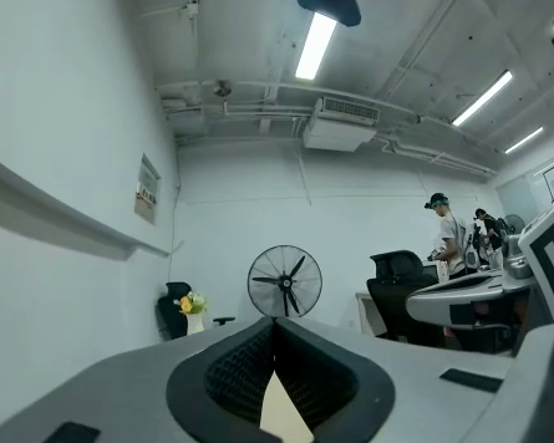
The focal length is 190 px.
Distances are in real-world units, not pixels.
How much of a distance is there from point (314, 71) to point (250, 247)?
209.4cm

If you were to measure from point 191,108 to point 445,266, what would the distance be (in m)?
3.407

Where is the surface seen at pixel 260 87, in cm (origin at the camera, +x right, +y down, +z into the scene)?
(-19.5, -170.0, 209.7)

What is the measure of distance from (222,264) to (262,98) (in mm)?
2208

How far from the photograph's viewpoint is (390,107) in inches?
106.65

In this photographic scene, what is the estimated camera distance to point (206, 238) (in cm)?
227.7

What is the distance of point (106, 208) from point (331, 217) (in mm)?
2585

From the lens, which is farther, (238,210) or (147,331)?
(238,210)

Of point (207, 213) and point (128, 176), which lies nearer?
point (128, 176)

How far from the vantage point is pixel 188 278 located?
81.77 inches

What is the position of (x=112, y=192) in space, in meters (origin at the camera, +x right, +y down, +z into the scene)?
(-1.066, -0.197, 0.980)

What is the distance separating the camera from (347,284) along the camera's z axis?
2438 mm

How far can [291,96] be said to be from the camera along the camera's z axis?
244.9 centimetres

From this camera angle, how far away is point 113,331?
957 millimetres

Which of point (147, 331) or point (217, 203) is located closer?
point (147, 331)

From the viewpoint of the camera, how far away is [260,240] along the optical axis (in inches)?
94.82

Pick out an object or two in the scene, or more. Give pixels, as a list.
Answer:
- person (445, 235)

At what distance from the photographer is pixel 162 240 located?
1809 mm
